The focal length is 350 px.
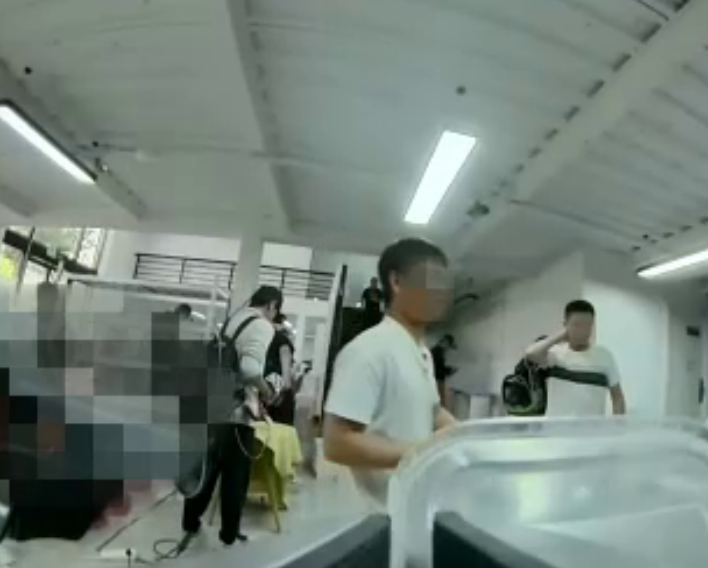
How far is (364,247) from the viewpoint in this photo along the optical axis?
14.287ft

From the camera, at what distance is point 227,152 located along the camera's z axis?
278.0 centimetres

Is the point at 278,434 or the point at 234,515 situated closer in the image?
the point at 234,515

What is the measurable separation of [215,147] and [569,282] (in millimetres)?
3825

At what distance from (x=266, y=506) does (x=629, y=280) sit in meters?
4.461

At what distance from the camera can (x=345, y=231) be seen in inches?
172.70

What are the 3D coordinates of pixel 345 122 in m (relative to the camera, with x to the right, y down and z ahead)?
(-0.077, -1.170, 2.504)

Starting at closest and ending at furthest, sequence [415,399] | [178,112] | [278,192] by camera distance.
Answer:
[415,399], [178,112], [278,192]

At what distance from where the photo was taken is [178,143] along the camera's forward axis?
2882 mm

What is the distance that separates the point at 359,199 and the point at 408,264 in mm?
2754

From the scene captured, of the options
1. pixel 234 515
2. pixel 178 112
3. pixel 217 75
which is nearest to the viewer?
pixel 234 515

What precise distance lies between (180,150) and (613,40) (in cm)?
305.3

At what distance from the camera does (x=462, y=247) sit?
3884 mm

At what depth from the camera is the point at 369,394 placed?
780 millimetres

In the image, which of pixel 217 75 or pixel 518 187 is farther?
pixel 518 187

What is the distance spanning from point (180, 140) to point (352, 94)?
1.565 meters

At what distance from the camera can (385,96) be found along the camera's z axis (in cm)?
219.1

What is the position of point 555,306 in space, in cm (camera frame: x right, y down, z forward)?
(238.6, 21.3, 376.2)

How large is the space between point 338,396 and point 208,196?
3605 mm

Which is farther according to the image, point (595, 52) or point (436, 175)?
point (436, 175)

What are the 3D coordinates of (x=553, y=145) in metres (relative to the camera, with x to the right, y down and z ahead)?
(1.343, -1.011, 2.176)

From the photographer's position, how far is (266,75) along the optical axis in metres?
2.145

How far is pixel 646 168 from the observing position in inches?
84.16
